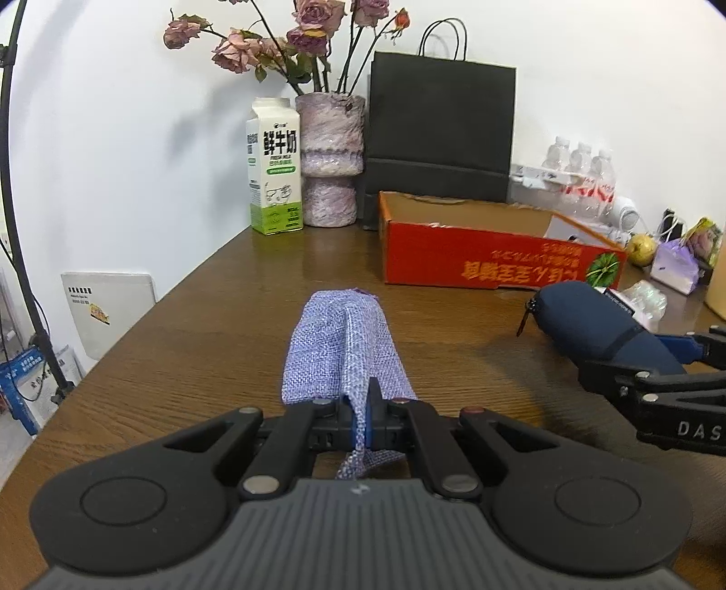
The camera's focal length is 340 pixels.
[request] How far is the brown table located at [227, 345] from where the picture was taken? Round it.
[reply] 0.26 meters
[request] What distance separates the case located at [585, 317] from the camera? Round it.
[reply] 0.17 meters
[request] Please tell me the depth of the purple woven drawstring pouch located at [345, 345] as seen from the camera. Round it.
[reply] 0.16 meters
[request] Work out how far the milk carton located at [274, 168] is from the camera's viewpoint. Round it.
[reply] 0.50 meters
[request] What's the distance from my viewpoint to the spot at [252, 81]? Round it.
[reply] 0.57 meters
